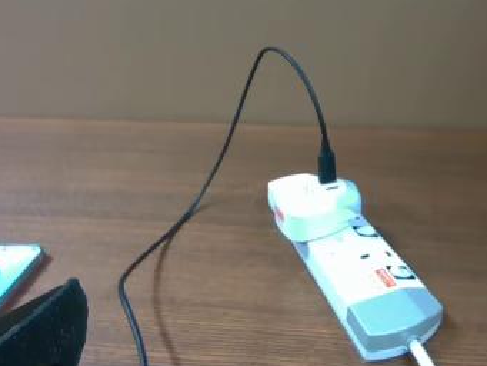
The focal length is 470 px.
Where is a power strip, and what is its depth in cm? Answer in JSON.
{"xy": [386, 306], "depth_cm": 31.0}
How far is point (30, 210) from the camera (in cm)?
45.4
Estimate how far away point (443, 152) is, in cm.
57.7
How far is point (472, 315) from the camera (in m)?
0.337
